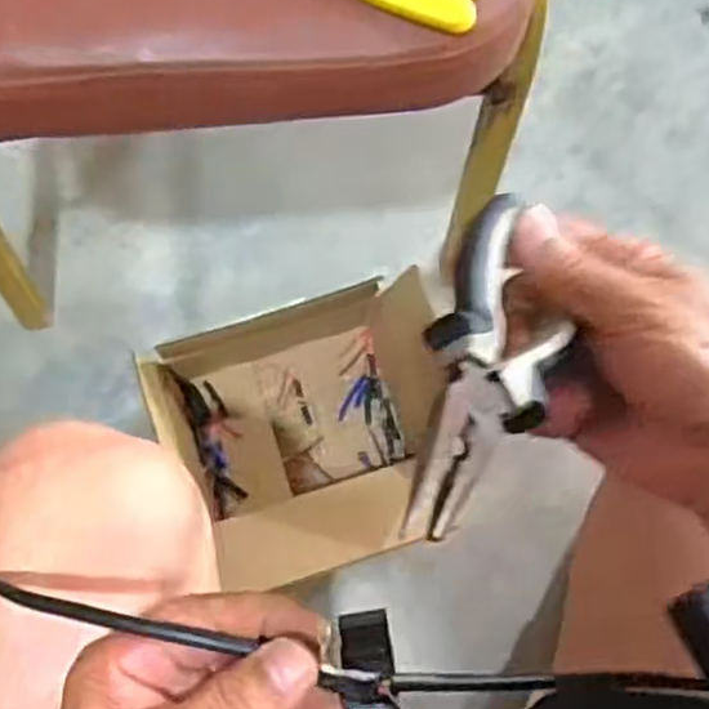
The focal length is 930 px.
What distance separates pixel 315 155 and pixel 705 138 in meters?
0.397

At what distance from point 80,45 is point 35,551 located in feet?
0.809

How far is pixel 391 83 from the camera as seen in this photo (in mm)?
493

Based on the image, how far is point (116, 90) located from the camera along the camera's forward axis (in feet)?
1.523

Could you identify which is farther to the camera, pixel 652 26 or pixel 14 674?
pixel 652 26

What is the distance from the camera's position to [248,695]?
294mm

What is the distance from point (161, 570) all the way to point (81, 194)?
0.627 meters

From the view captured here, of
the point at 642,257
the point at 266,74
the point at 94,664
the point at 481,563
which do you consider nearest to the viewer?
the point at 94,664

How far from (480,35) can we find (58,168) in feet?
1.840

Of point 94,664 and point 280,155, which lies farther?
point 280,155

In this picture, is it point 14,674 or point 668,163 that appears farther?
point 668,163

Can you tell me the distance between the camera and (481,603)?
82.4cm

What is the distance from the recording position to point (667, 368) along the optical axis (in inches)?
12.94

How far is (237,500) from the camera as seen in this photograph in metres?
0.846

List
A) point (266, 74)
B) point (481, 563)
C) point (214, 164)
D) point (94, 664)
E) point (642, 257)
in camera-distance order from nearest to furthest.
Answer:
point (94, 664)
point (642, 257)
point (266, 74)
point (481, 563)
point (214, 164)

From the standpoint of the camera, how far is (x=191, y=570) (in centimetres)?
38.7

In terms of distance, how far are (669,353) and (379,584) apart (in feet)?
1.738

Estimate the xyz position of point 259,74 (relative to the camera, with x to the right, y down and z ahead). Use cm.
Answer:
(-4.9, -14.5, 47.8)

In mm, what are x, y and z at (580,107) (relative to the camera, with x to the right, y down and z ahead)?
(225, -246, 927)

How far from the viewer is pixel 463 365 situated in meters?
0.291

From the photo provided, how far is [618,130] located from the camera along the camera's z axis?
93.1 cm

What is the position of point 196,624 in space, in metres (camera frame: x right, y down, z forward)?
(-0.054, 0.092, 0.319)

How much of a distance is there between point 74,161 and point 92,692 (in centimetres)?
70.4
